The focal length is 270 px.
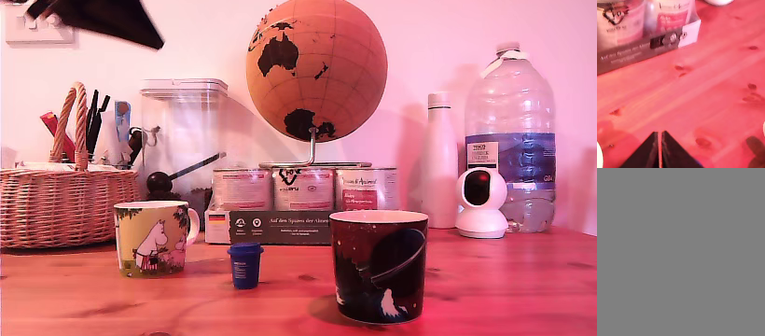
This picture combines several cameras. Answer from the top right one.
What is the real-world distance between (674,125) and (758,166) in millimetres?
125

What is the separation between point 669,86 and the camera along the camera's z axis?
17.86 inches

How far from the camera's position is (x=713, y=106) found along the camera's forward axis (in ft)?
1.45

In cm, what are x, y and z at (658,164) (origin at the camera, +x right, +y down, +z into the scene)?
(-0.9, 3.4, 11.4)

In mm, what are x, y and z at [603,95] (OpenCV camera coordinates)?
(-124, 19, 418)

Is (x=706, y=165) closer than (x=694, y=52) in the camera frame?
Yes

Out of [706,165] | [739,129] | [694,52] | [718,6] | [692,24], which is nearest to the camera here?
[706,165]

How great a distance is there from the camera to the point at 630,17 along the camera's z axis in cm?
39.4

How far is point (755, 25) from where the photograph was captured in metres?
0.61

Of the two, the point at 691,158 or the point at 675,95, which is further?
the point at 675,95

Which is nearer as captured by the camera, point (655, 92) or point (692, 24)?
point (655, 92)

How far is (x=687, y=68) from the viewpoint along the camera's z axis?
1.606 ft

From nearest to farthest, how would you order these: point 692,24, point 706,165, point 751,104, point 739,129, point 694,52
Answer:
1. point 706,165
2. point 739,129
3. point 751,104
4. point 692,24
5. point 694,52

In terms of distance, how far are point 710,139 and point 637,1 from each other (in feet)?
0.75

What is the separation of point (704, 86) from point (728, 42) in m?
0.14

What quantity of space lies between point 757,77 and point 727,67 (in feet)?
0.18

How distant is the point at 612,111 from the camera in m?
0.40

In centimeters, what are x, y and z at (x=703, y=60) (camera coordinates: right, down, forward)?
(4.2, -4.4, 50.9)

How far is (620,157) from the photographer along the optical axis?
35.7cm

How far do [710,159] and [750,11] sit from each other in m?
0.39

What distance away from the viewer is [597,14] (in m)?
0.37

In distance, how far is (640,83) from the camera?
1.467ft

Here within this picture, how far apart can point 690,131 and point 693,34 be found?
196mm
